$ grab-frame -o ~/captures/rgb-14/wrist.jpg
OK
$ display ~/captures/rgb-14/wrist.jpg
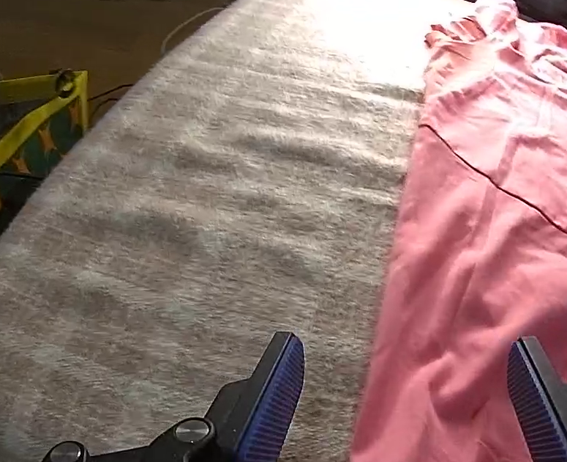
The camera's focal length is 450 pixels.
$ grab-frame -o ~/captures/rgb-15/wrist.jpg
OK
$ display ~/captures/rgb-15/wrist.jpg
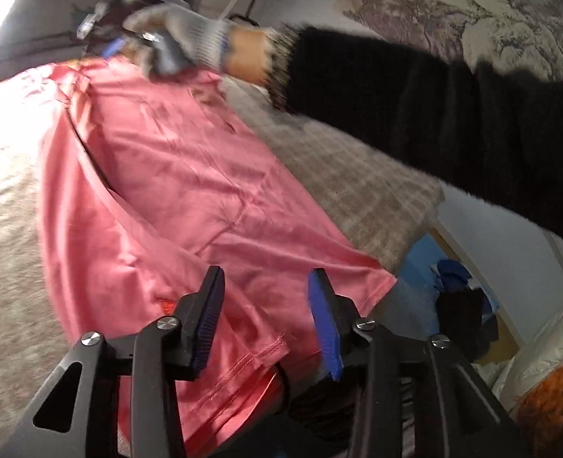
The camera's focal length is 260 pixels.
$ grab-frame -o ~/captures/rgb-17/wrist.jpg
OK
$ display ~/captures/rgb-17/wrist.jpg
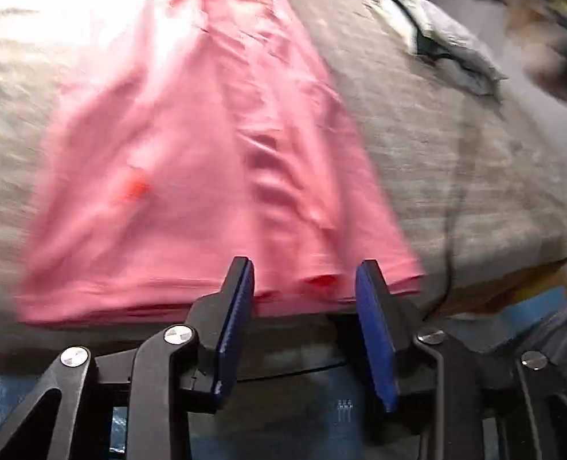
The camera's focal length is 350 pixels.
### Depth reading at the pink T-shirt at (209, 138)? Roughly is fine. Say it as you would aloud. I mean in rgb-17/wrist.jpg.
Twenty-two centimetres.

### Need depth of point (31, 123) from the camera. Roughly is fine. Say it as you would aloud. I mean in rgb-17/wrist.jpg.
Eighteen centimetres.

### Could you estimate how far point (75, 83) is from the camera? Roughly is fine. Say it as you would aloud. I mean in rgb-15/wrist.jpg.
Twenty-six centimetres.

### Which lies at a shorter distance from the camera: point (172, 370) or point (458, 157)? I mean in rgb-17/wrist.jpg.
Point (172, 370).

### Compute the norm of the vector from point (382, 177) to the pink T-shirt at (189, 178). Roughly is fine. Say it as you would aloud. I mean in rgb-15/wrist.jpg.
Thirty-six centimetres.

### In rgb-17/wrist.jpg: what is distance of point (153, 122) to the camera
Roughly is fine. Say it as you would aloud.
Twenty-one centimetres.

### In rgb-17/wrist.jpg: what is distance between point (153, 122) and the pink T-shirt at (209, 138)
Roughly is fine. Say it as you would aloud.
Four centimetres.

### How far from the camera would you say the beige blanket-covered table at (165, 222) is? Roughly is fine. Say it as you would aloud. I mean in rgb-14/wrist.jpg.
Twenty-one centimetres.

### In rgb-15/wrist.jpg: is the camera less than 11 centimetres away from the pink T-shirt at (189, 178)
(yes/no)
No.

